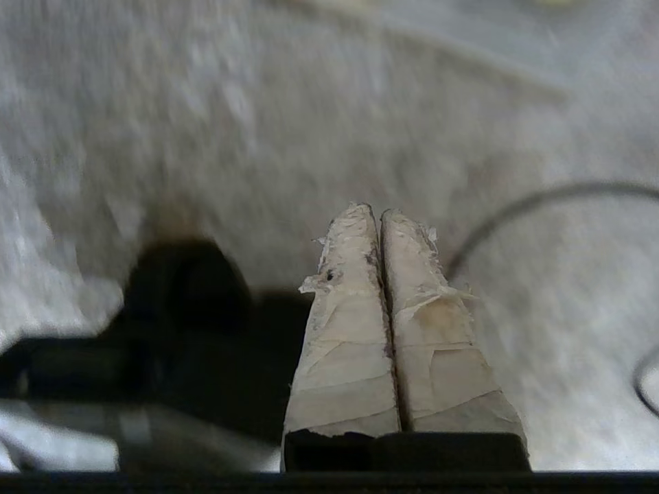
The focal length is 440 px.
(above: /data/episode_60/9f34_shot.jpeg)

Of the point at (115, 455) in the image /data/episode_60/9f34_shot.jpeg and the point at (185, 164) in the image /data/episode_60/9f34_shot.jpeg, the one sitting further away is the point at (185, 164) in the image /data/episode_60/9f34_shot.jpeg.
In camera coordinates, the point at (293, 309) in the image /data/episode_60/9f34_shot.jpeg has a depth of 0.51 m.
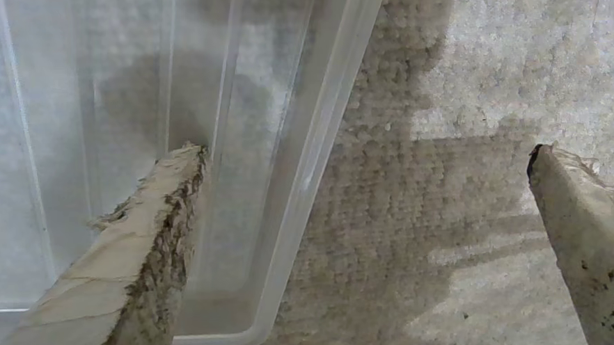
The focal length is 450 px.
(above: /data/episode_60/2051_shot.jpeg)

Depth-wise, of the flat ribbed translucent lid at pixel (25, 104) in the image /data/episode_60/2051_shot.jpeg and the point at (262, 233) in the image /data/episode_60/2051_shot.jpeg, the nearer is the flat ribbed translucent lid at pixel (25, 104) in the image /data/episode_60/2051_shot.jpeg.
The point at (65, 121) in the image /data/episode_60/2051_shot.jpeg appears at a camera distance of 0.11 m.
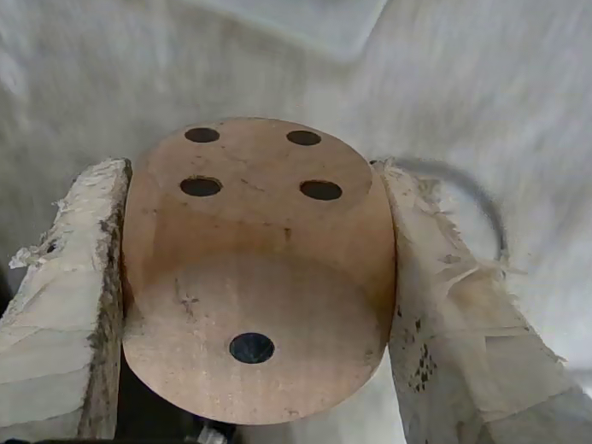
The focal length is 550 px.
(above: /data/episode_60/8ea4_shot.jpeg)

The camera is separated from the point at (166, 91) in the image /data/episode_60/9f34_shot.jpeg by 0.42 m.
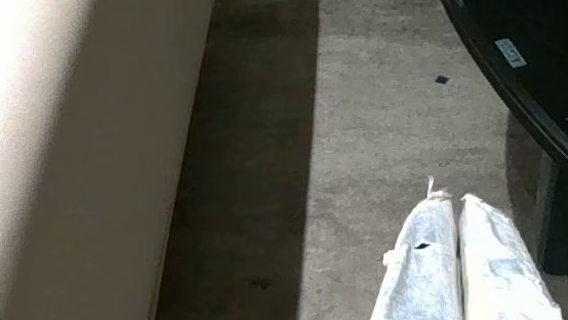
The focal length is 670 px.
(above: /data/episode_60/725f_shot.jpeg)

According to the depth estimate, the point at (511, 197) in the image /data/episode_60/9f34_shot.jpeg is 0.41 m from the camera.
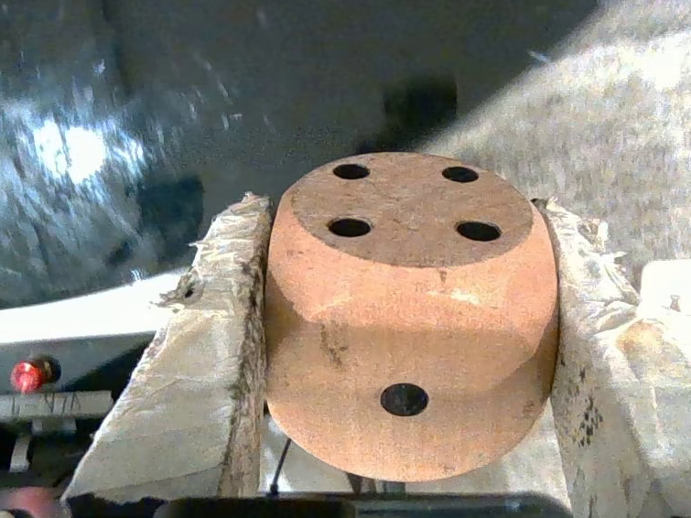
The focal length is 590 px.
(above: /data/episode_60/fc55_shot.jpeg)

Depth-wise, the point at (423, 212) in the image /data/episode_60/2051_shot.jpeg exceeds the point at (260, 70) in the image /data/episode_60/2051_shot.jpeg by 0.04 m.
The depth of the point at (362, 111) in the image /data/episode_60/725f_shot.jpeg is 0.98 m.
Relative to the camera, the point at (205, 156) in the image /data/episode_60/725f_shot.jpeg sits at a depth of 0.96 m.
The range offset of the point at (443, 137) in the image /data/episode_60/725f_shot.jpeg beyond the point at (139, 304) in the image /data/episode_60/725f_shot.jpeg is 0.35 m.
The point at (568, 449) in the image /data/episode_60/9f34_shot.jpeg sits 0.63 m from the camera.
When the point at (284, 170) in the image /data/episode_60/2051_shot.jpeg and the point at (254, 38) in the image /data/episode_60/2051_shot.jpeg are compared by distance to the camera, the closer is the point at (254, 38) in the image /data/episode_60/2051_shot.jpeg.
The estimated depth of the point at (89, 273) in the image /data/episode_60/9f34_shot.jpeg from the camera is 0.62 m.
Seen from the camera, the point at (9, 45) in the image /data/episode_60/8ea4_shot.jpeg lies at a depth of 0.42 m.
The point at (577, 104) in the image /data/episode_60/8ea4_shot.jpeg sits 0.49 m from the camera.
